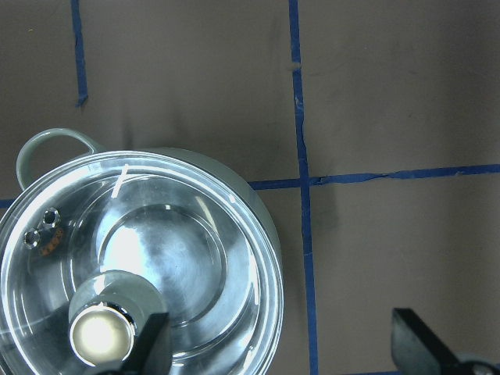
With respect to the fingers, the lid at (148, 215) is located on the left.
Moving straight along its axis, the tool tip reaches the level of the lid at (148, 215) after 0.217 meters.
